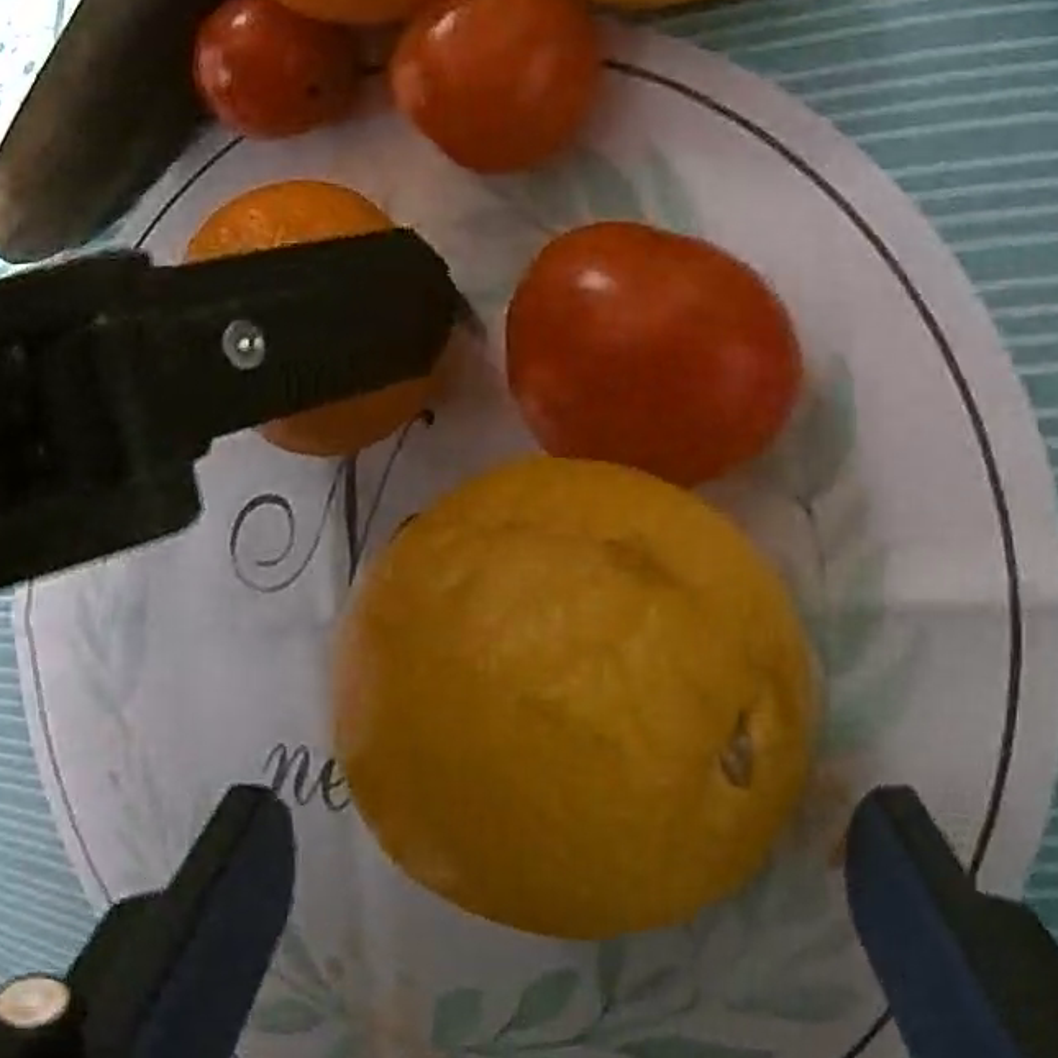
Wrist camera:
Q: Quick check: how far is the dark cucumber at [115, 107] from the large yellow orange at [579, 693]?
Options: 0.140 m | 0.099 m
A: 0.140 m
Q: To grasp the large yellow orange at [579, 693], what opening width is needed?
Options: 0.017 m | 0.010 m | 0.030 m | 0.052 m
A: 0.052 m
Q: How far back from the lens is the dark cucumber at [115, 107]?
Options: 0.391 m | 0.619 m | 0.247 m | 0.156 m
A: 0.156 m
Q: Say the depth of the large yellow orange at [579, 693].
Options: 0.092 m | 0.153 m
A: 0.092 m
